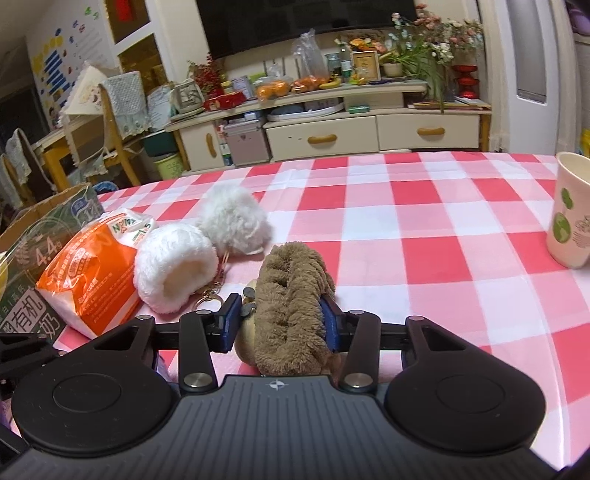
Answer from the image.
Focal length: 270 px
### Kindly provide the distance between point (194, 147) and point (339, 213). Give it in feet.
4.3

### Could you work out the distance between point (374, 76) and point (151, 30), in feet?
4.5

### Would point (339, 213) be farther from the viewpoint than point (176, 154)?
No.

### Depth reading at point (162, 127), in feet?
5.0

### Given 8 feet, is point (194, 147) nearer the camera than that?
Yes.

### Depth estimate for point (151, 30), please. Give it in feet.
4.1

### From the camera, how far is point (276, 157), in feet?
4.3

### What's the distance from my viewpoint to point (374, 76), in feet?
3.5

